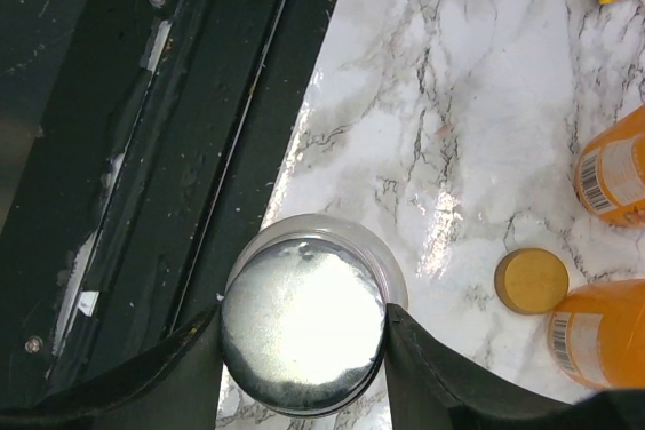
Q1. In a camera coordinate system whose z axis points into the scene, would the orange bottle at column 615, row 335 sit at a higher z than the silver-grey round lid at column 303, row 311?
A1. yes

Q2. If the silver-grey round lid at column 303, row 311 got shoved away from the orange bottle at column 615, row 335, would it move to the right from the camera's view?
A2. no

Q3. If the orange bottle at column 615, row 335 started tipping sideways toward the silver-grey round lid at column 303, row 311, which side of the orange bottle at column 615, row 335, right or left as the camera sees it, would need a brace?
A3. left

